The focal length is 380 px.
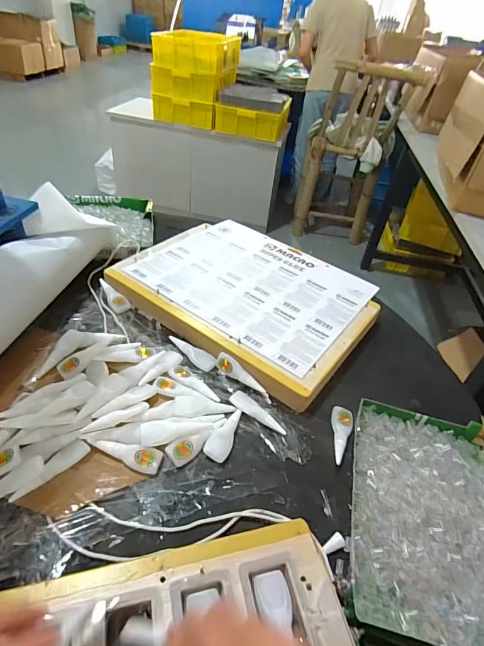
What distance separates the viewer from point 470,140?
1.069 m

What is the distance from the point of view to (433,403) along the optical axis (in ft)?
1.887

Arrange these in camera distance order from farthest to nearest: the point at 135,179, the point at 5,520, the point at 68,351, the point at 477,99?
1. the point at 135,179
2. the point at 477,99
3. the point at 68,351
4. the point at 5,520

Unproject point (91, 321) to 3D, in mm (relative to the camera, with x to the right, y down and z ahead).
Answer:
(-244, -3, 618)

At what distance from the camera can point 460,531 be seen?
1.363 ft

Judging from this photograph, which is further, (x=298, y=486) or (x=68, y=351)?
(x=68, y=351)

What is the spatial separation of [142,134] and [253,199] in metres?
0.747

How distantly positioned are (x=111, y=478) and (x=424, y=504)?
354mm

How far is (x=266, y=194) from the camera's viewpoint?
2328 millimetres

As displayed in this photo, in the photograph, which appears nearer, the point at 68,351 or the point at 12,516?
the point at 12,516

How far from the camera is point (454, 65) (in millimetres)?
1732

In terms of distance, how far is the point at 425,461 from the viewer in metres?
0.476

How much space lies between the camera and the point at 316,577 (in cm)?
35.4

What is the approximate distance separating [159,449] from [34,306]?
0.927ft

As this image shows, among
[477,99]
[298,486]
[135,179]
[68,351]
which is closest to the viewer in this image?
[298,486]

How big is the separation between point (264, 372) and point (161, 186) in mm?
2145

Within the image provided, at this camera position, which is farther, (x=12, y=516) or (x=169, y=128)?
(x=169, y=128)

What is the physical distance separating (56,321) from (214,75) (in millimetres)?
1930

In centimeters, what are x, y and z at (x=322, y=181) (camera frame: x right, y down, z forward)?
(54.9, -97.1, 261.5)

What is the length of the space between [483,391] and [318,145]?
6.041ft

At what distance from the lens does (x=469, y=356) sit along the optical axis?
4.184 ft

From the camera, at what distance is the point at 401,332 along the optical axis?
66.2cm

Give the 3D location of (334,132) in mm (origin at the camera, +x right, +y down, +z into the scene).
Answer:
(532, -1099, 2205)
